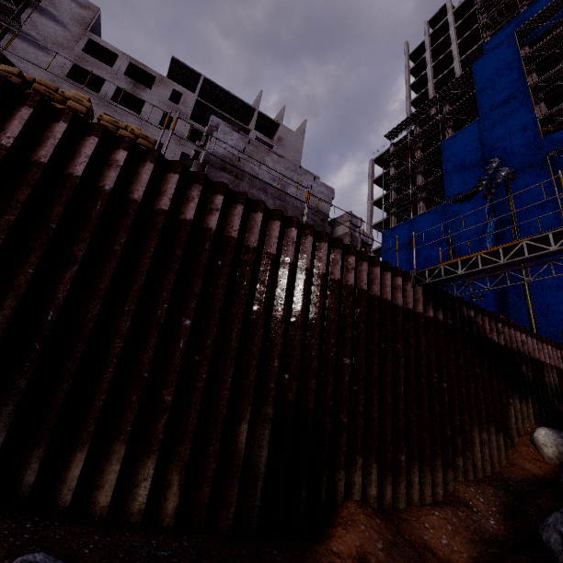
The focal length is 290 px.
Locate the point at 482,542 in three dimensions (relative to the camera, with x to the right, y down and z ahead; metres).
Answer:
(4.31, 5.59, 6.48)

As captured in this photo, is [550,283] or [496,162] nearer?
[496,162]

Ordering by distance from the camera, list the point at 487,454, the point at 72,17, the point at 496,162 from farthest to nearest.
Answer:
the point at 72,17, the point at 496,162, the point at 487,454

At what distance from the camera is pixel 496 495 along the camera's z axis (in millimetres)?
8011

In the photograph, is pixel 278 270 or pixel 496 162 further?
pixel 496 162

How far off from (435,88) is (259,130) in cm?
2857

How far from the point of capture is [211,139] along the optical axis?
8.22 m

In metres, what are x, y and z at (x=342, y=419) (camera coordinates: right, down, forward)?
(1.39, 3.12, 6.80)

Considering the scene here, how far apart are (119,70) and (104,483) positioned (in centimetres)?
4038

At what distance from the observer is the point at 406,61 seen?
172ft

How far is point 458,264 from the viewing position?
868cm

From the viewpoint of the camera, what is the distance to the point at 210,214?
6298 mm

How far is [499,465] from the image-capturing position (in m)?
9.71

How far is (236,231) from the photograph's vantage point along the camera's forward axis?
6478 millimetres

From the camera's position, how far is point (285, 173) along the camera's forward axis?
864cm

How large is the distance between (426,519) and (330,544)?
279 centimetres

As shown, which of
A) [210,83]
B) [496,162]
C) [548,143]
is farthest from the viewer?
[210,83]

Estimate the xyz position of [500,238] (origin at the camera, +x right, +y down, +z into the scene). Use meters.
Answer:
(17.90, -3.56, 24.20)

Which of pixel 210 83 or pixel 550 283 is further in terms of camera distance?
pixel 210 83

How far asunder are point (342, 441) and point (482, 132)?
33.7 meters

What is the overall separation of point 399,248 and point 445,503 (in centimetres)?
2863

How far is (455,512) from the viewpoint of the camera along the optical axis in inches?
277

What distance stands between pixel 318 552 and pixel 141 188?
7.22 m
